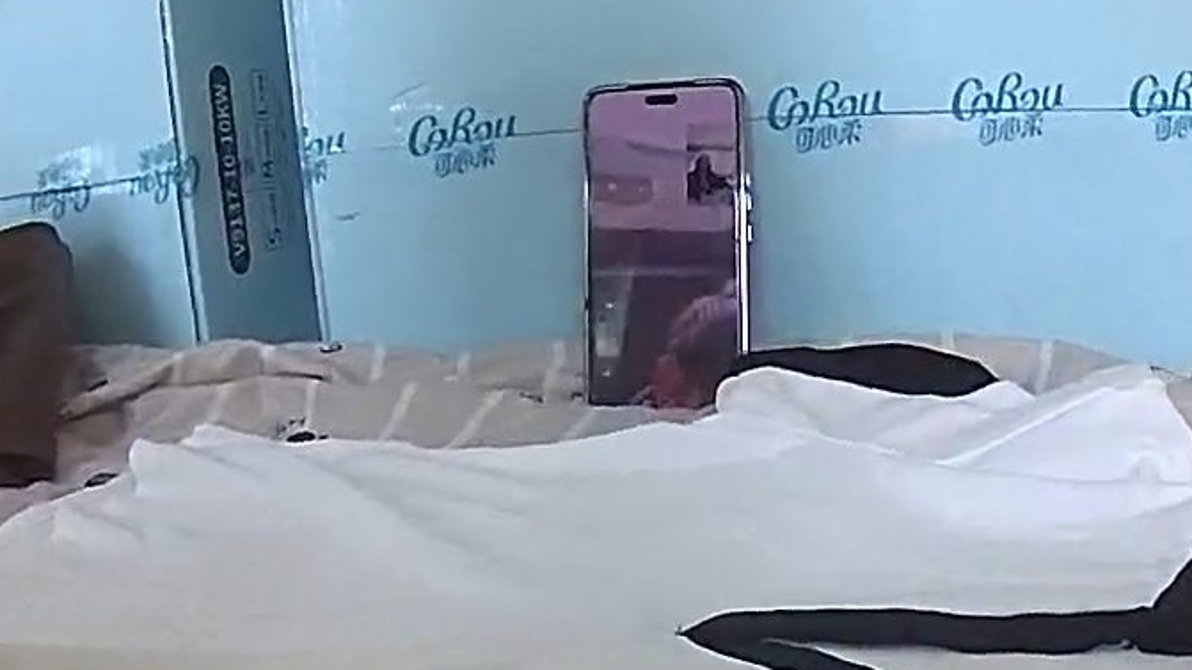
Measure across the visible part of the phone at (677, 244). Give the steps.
Actual size ≈ 7.4 cm
Edges: (586, 246), (749, 244)
Size in the image = √((749 − 586)² + (246 − 244)²) = 163 px
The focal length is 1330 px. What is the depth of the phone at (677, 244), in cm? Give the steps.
Depth = focal length × actual size / size in the image = 1330 × 7.4 / 163 = 60.4 cm
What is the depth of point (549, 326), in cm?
63.9
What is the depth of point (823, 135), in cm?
58.1
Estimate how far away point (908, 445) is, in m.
0.46
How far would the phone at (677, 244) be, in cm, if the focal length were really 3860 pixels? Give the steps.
Depth = focal length × actual size / size in the image = 3860 × 7.4 / 163 = 175.2 cm
